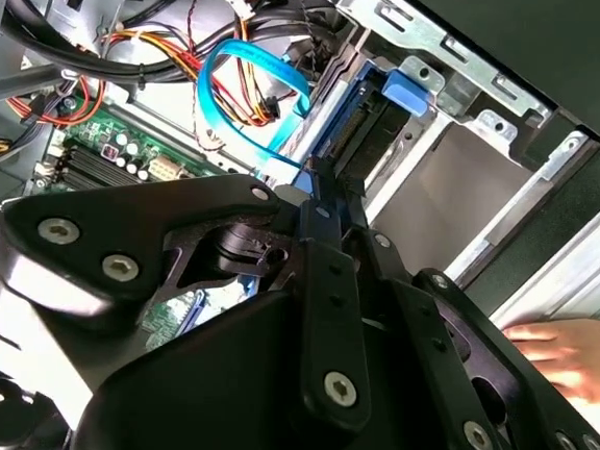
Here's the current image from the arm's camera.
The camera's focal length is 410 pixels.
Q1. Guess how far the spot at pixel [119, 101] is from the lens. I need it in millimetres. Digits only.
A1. 304

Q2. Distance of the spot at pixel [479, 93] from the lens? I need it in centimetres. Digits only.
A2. 16

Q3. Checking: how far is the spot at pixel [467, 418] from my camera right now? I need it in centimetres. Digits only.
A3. 7

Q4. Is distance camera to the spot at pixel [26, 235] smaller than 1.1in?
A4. No.

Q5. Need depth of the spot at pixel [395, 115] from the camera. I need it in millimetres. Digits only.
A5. 158

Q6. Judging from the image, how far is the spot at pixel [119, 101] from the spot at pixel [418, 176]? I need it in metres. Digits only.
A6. 0.23

